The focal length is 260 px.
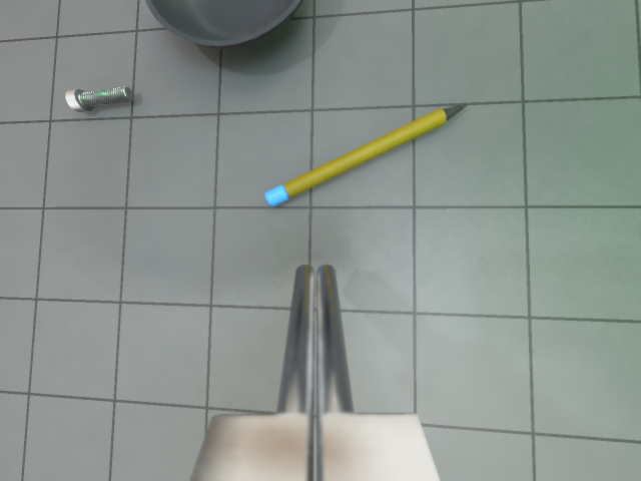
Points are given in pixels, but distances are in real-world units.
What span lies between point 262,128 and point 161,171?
0.230 ft

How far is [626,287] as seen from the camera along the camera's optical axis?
0.135 metres

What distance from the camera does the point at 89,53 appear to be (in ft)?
0.578

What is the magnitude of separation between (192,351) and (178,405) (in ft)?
0.107

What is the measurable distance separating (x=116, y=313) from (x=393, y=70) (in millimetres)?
224

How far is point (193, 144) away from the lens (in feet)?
0.540

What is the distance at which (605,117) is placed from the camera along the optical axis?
0.141 m

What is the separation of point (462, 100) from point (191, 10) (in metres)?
0.173

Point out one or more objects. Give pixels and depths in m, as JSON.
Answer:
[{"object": "pen", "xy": [362, 154], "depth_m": 0.144}, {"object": "bolt", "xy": [97, 98], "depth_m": 0.163}]

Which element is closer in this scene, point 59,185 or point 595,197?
point 595,197

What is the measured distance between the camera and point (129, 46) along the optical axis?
0.173 m

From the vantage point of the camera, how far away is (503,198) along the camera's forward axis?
144 millimetres

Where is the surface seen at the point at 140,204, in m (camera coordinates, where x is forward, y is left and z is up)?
(0.166, 0.114, 0.023)

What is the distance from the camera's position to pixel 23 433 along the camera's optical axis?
164 millimetres

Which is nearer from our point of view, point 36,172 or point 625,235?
point 625,235

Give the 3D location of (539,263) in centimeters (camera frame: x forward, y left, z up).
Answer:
(14.0, -11.7, -1.2)

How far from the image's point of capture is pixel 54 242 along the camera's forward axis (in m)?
0.170
